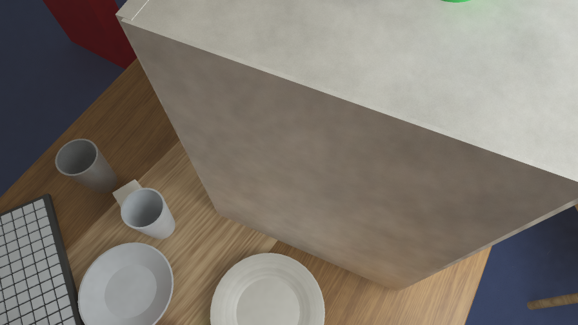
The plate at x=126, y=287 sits 640mm from the camera.
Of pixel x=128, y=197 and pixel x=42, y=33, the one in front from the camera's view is pixel x=128, y=197.
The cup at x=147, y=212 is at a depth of 668mm.
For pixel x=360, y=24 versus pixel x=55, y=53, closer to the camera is pixel x=360, y=24.
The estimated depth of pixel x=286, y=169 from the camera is 395mm.
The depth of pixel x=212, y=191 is 586mm.
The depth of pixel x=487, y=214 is 305mm.
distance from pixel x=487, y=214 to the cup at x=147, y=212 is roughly 550mm
